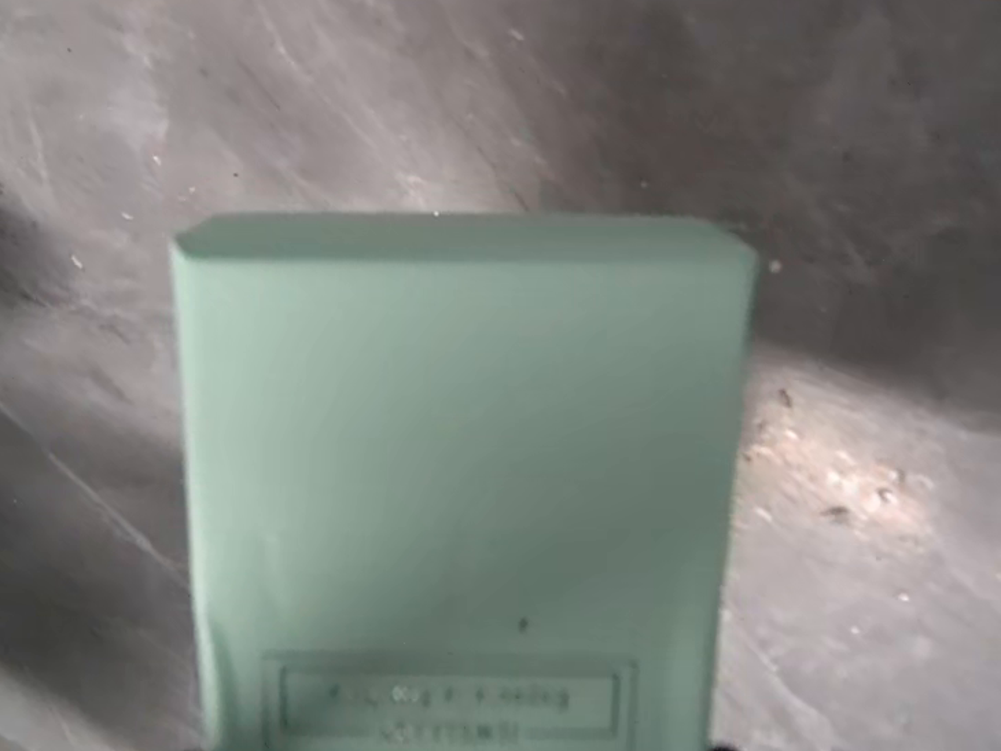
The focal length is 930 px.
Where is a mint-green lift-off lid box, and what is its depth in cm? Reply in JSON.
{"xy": [463, 475], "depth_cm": 8.6}
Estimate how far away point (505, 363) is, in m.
0.084
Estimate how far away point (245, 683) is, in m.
0.090
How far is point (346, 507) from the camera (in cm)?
8.7
